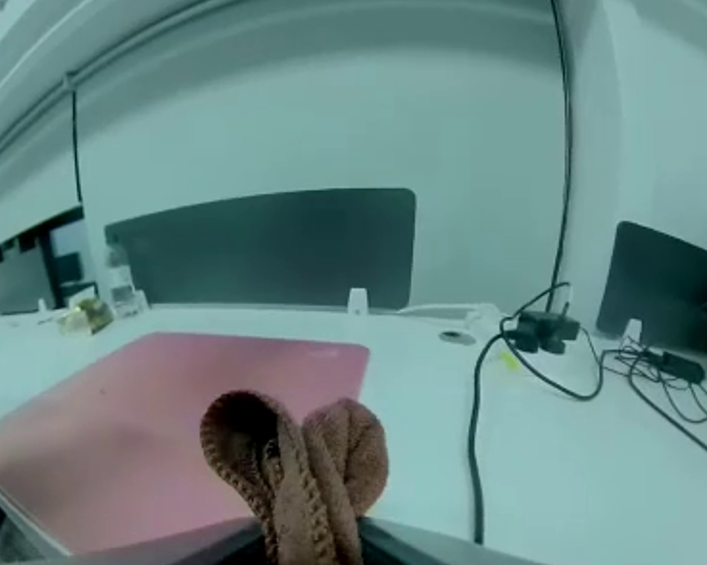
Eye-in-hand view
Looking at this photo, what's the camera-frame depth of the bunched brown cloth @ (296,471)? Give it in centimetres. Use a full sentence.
In camera coordinates, the bunched brown cloth @ (296,471) has a depth of 6.7 centimeters.
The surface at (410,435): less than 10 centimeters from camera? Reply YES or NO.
NO
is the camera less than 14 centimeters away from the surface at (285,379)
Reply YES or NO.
NO
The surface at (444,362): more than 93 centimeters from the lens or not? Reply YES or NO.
NO
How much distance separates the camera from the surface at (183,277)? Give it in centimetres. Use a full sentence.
Measured from the camera, the surface at (183,277) is 67.1 centimeters away.
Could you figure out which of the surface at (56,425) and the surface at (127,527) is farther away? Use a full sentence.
Between the surface at (127,527) and the surface at (56,425), the one that lies farther from the camera is the surface at (56,425).
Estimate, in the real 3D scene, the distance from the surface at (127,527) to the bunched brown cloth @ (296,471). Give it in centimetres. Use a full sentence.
Measured in 3D, the distance from the surface at (127,527) to the bunched brown cloth @ (296,471) is 18.7 centimeters.
